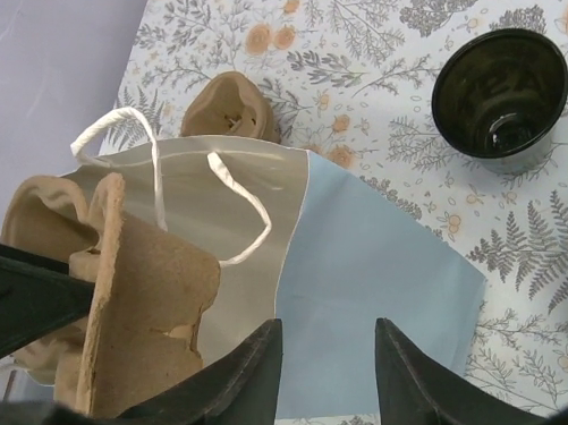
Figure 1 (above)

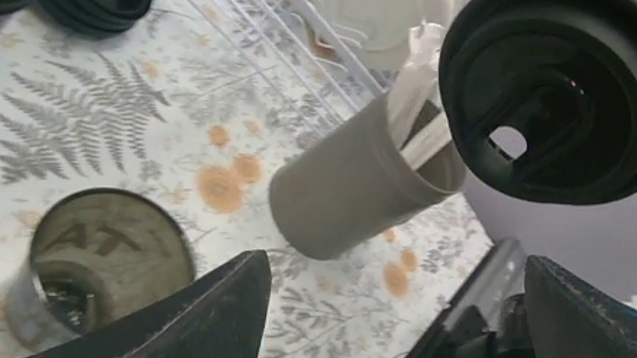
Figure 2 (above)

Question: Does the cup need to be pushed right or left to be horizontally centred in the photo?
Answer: Right.

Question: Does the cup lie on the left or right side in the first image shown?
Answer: Right.

